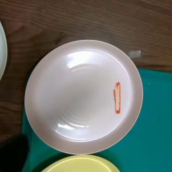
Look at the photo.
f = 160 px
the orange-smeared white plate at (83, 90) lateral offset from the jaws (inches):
1.3 to the left
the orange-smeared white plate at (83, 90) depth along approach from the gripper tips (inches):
6.3
